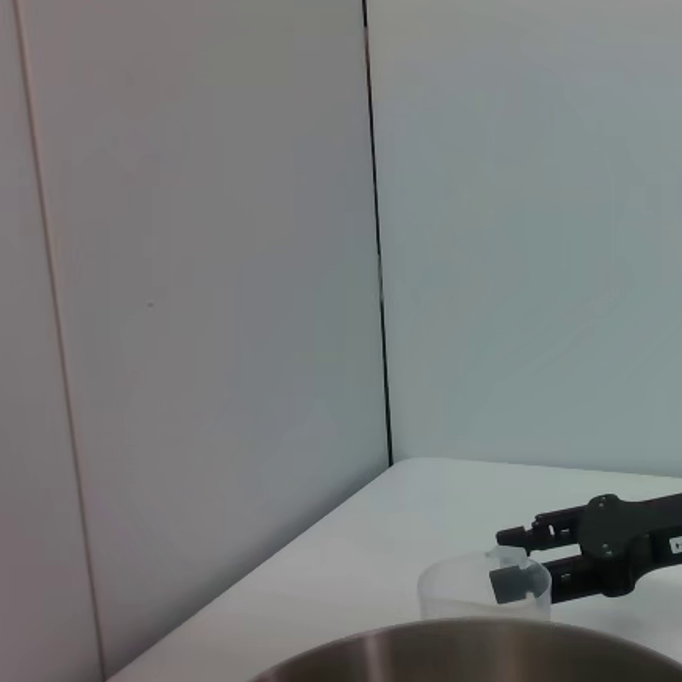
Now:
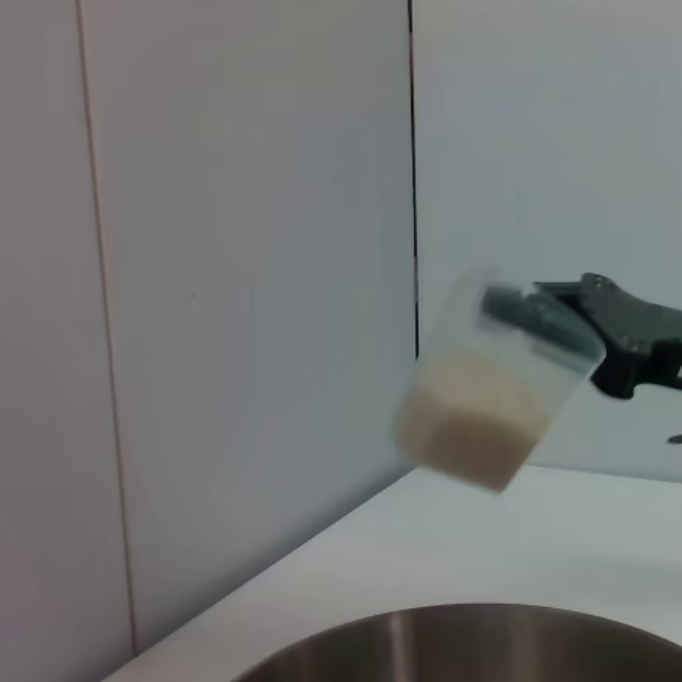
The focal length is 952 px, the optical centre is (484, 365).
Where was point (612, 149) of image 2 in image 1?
[576, 141]
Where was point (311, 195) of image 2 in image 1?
[269, 197]
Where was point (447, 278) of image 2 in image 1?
[413, 277]
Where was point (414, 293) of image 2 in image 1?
[380, 294]
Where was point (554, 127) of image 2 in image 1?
[516, 121]
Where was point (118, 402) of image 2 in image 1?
[74, 420]
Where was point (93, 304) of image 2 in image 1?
[43, 320]
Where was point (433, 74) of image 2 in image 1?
[391, 69]
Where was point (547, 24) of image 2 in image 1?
[506, 15]
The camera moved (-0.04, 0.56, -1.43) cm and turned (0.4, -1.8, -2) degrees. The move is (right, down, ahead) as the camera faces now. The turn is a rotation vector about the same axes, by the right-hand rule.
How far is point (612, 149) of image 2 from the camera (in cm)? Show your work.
In image 1: (576, 141)
Lens distortion: small
Corrected for the turn = (576, 141) rotated by (-0.4, 1.8, 2) degrees = (614, 151)
Parallax in x = 614 - 612 = 2 px, too small to triangulate
Depth by eye ≈ 83.3 cm
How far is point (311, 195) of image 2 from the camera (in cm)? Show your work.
In image 1: (269, 197)
Lens distortion: small
Corrected for the turn = (269, 197) rotated by (-0.4, 1.8, 2) degrees = (306, 198)
Parallax in x = 306 - 311 = -5 px, too small to triangulate
Depth by eye ≈ 73.5 cm
